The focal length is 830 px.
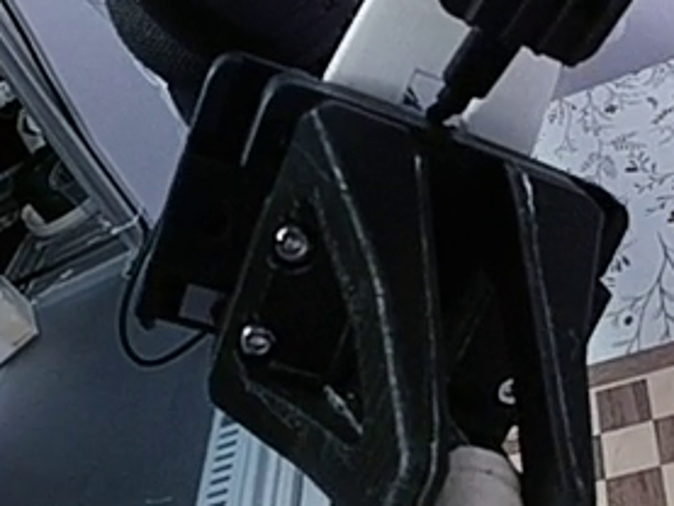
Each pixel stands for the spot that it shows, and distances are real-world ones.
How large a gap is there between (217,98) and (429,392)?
3.15 inches

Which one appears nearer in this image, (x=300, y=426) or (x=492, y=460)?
(x=492, y=460)

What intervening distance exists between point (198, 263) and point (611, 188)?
50.4 centimetres

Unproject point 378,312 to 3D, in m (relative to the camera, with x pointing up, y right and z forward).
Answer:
(-0.009, 0.006, 0.120)

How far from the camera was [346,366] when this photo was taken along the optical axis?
6.30 inches

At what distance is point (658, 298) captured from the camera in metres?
0.51

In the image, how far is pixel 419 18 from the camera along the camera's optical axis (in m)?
0.17

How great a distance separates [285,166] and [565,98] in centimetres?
65.4

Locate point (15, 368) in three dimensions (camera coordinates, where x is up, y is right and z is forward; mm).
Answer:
(-125, -362, 881)

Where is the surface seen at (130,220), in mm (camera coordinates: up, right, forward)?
(39, -239, 940)

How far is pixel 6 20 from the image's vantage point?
2.591 feet

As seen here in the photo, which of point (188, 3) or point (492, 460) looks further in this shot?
point (188, 3)

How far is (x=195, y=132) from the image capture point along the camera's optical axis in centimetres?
16.5

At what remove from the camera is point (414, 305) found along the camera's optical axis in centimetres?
12.0

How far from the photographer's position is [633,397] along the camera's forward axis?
42.8 cm

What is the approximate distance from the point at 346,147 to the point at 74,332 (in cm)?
78.6

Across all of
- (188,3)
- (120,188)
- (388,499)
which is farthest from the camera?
(120,188)

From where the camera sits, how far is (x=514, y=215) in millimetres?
145

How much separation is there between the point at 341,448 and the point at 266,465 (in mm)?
457

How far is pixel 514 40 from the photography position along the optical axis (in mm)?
154

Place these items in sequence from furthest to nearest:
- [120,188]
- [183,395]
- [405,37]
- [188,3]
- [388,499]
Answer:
[120,188], [183,395], [188,3], [405,37], [388,499]

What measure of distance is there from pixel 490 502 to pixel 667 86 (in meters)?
0.68

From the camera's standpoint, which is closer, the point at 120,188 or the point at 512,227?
the point at 512,227
